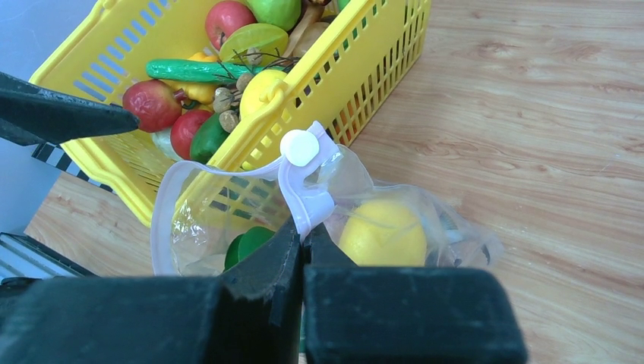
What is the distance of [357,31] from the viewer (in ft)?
1.038

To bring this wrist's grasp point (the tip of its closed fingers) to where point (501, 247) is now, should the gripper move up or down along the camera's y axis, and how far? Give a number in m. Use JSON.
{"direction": "down", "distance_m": 0.065}

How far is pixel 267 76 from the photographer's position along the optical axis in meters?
0.354

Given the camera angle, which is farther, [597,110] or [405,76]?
[405,76]

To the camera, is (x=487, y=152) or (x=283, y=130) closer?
(x=283, y=130)

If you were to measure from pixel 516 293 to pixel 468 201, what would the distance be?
0.397 ft

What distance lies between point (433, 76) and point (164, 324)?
0.547m

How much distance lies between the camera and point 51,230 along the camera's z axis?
0.628 metres

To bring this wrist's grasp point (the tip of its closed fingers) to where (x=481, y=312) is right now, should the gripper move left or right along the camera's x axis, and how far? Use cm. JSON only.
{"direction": "right", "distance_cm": 2.2}

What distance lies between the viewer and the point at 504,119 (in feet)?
1.487

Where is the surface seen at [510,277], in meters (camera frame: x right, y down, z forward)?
(0.227, 0.116, 0.381)

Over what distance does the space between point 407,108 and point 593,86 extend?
244mm

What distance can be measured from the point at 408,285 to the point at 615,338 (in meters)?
0.451

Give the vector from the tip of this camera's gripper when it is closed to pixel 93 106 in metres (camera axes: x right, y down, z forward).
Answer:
(-0.111, -0.056, 0.017)

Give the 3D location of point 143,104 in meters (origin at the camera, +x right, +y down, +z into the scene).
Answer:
(-0.234, -0.102, 0.434)

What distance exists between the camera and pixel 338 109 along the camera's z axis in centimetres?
38.1

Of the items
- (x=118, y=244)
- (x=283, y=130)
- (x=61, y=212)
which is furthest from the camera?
(x=61, y=212)

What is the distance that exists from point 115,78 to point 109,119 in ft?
1.113

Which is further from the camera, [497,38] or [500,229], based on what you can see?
[497,38]

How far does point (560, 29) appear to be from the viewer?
0.479 metres

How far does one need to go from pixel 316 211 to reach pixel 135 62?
454 millimetres

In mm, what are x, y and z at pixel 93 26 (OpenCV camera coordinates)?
(-281, -193, 403)

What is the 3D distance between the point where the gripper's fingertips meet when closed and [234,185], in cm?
11.1

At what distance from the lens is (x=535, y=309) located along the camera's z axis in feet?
1.192

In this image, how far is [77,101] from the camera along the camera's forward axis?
6.47 inches

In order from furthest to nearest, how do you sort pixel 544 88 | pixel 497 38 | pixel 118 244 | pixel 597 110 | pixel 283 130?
pixel 118 244, pixel 497 38, pixel 544 88, pixel 597 110, pixel 283 130

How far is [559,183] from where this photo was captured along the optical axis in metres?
0.403
